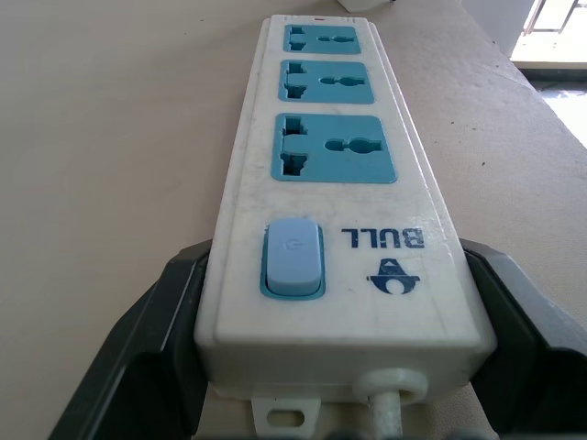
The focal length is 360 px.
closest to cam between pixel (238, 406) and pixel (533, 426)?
pixel (533, 426)
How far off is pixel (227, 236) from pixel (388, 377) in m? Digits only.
0.044
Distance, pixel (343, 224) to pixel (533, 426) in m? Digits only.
0.052
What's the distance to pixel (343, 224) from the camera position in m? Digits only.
0.082
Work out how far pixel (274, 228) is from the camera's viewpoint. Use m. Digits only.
0.078
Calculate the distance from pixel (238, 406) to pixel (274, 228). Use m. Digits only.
0.046
